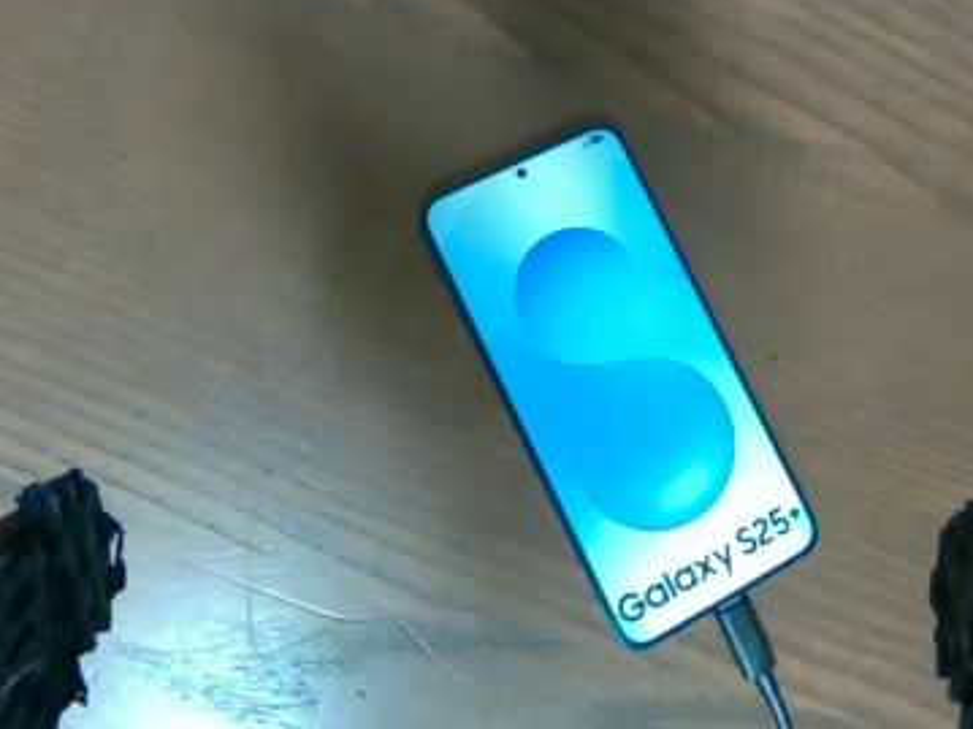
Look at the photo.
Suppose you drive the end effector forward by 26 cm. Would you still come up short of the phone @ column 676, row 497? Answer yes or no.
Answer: no
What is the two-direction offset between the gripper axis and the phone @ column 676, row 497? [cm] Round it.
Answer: right: 5; down: 12
